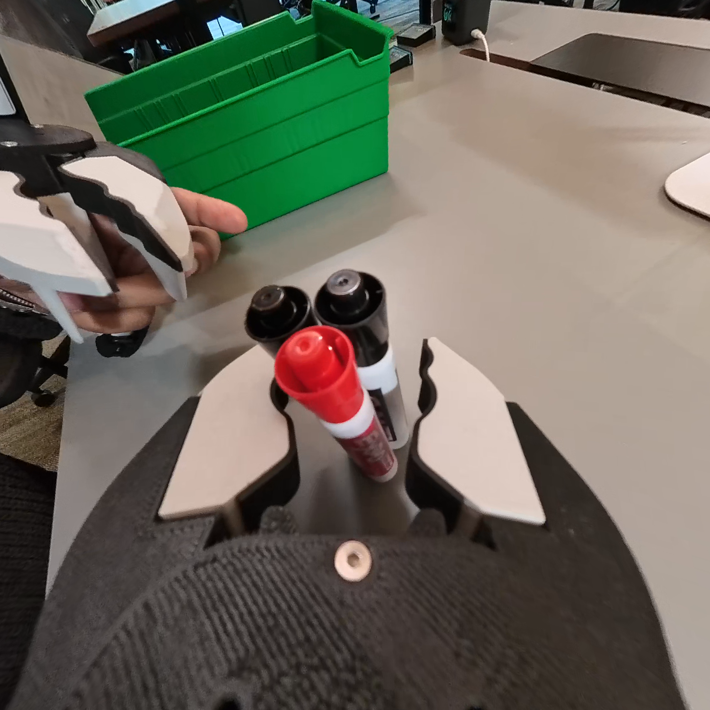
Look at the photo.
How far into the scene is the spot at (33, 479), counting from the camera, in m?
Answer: 0.232 m or so.
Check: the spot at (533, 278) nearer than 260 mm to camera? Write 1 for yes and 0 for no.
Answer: 1
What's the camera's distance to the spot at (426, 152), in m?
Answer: It's 0.317 m away.
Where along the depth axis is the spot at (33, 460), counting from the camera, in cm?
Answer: Approximately 106.5 cm.
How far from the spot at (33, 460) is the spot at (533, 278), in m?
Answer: It comes to 1.594 m.
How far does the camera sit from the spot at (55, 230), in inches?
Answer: The camera is 3.6 in from the spot at (55, 230).
